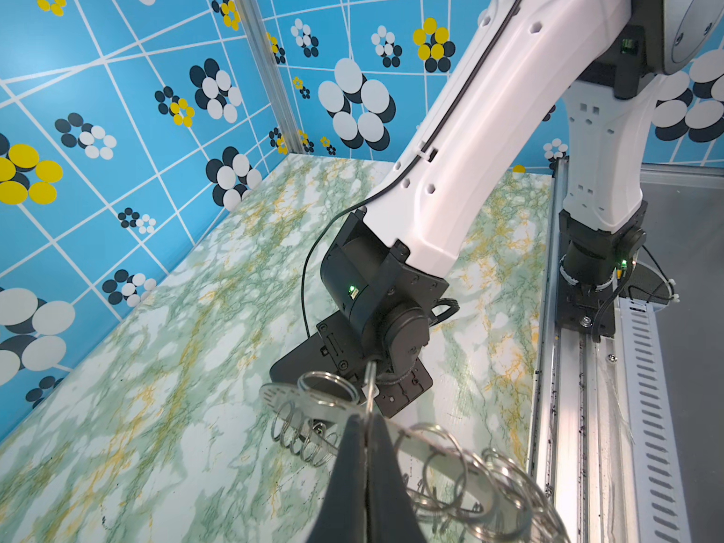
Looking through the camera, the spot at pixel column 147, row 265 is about 25.2in away.
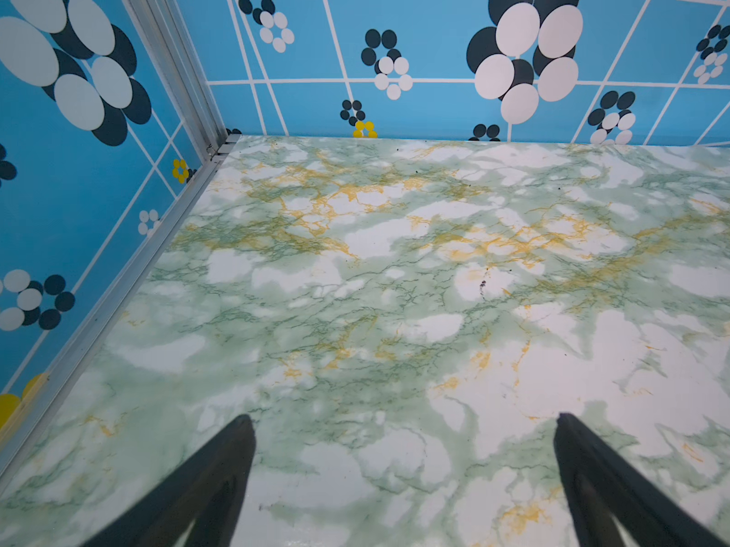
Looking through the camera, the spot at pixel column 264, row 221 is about 14.1in away.
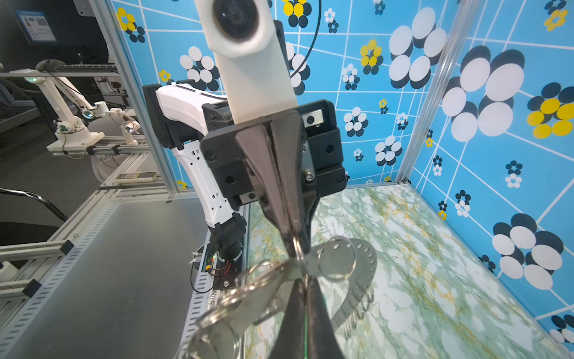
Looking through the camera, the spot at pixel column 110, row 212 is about 26.5in away.
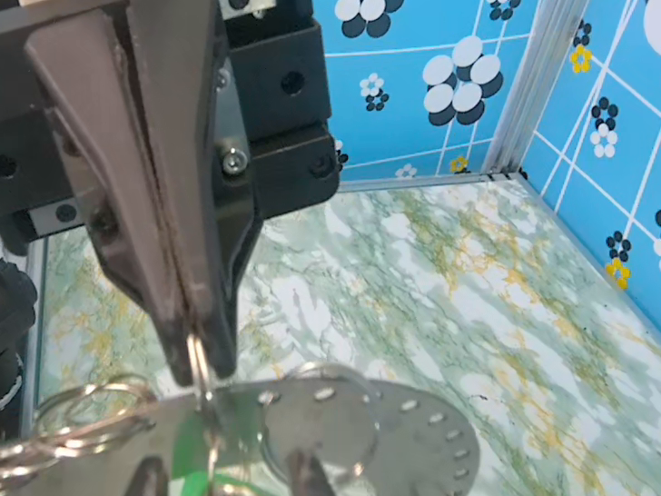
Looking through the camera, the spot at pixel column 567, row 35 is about 35.3in away.
